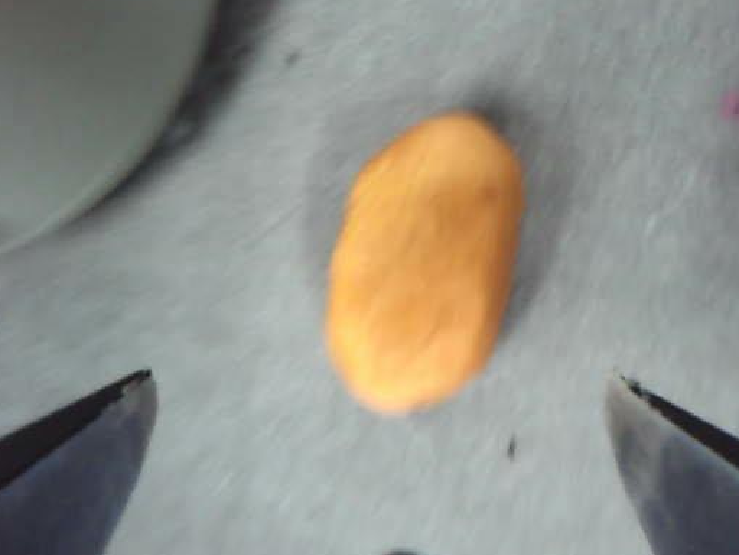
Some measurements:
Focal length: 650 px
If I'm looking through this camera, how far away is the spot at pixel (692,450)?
approximately 4.0 inches
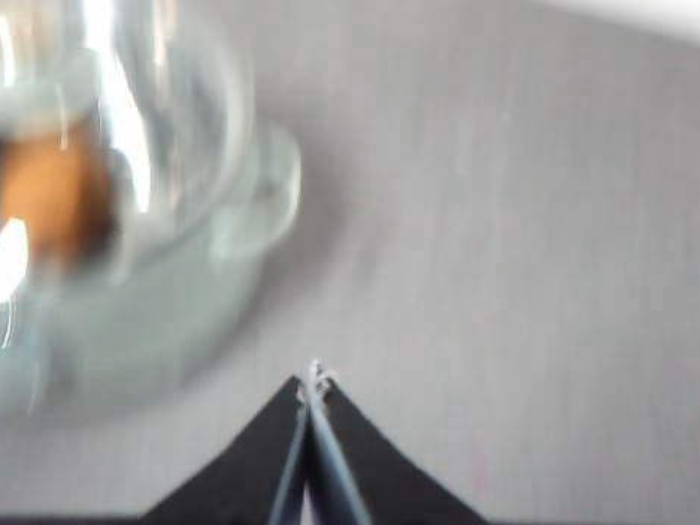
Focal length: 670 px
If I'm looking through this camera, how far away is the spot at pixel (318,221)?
approximately 20.8 inches
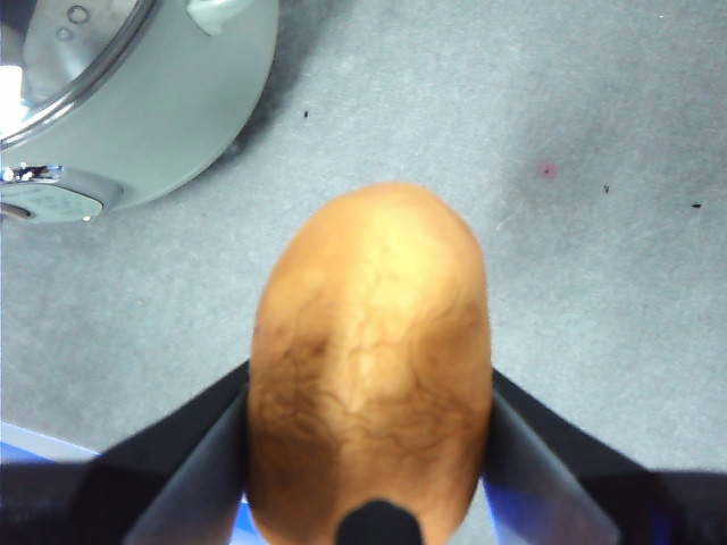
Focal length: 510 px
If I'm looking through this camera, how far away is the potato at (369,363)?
approximately 3.4 inches
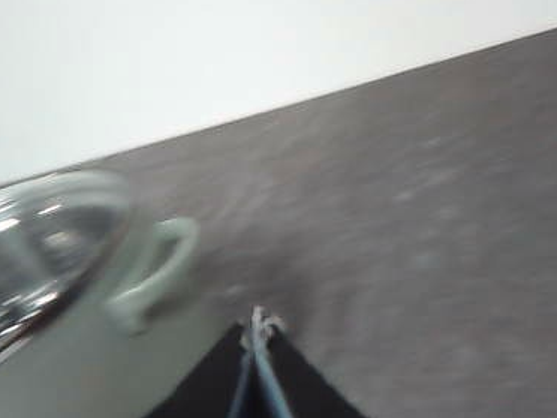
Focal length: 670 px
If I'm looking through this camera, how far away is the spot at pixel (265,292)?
approximately 20.4 inches
